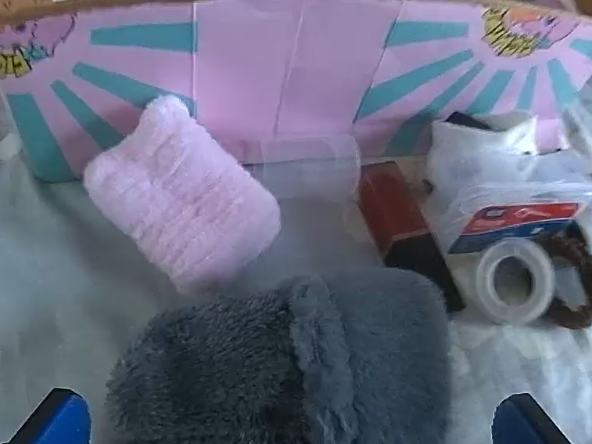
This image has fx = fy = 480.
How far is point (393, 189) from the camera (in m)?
0.24
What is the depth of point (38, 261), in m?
0.22
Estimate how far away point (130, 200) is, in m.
0.19
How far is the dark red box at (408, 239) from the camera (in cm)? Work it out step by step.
Actual span ≈ 2.8 cm
Endpoints: (380, 253), (429, 230)
Span in pixels = sqrt((429 - 380)^2 + (253 - 230)^2) = 54 px
Depth = focal length * actual span / span in pixels = 480 * 2.8 / 54 = 24.9 cm
